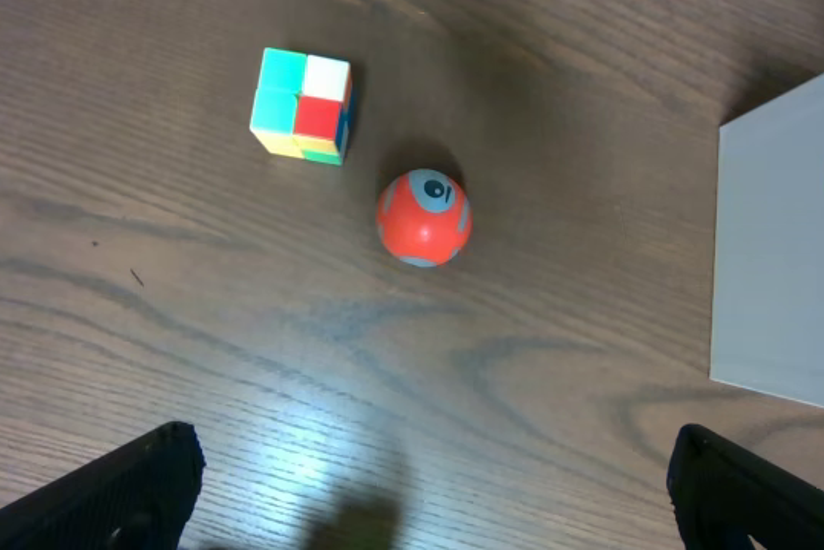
Q1. left or right of the gripper, the colourful cube?
A: right
B: left
A1. B

Q2. How far to go forward till I'm level with the colourful cube?
A: 23.0 centimetres
B: 11.1 centimetres
A2. A

